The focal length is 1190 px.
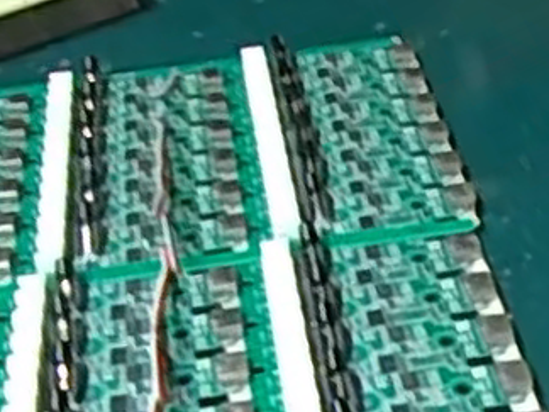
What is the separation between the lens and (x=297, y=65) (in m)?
0.387

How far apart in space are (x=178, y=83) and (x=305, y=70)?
0.041 m

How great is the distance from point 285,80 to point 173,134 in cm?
4.2

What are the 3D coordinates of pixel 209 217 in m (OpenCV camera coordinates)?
(-0.018, 0.003, 0.330)

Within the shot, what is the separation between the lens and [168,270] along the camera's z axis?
1.023ft

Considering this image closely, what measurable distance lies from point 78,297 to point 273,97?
99mm

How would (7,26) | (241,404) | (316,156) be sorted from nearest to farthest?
(241,404)
(316,156)
(7,26)

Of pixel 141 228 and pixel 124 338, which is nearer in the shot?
pixel 124 338

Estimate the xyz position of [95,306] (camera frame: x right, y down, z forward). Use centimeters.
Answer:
(-4.6, 2.5, 30.6)

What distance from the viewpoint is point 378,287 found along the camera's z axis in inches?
11.92

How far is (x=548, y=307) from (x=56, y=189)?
5.57 inches

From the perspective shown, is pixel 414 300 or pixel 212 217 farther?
pixel 212 217

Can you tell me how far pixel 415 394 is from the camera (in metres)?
0.273

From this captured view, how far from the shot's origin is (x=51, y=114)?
37.3 cm

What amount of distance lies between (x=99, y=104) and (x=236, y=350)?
0.122 metres

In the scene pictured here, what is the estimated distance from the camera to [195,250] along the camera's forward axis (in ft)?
1.052

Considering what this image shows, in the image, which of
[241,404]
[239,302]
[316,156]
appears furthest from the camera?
[316,156]

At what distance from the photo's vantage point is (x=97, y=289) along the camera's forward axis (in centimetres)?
31.1

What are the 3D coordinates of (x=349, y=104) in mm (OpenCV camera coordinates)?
(24, -32, 369)

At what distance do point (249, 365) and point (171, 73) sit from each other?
134 mm

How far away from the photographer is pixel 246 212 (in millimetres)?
329

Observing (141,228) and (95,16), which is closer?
(141,228)

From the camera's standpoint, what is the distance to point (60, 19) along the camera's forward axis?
418mm
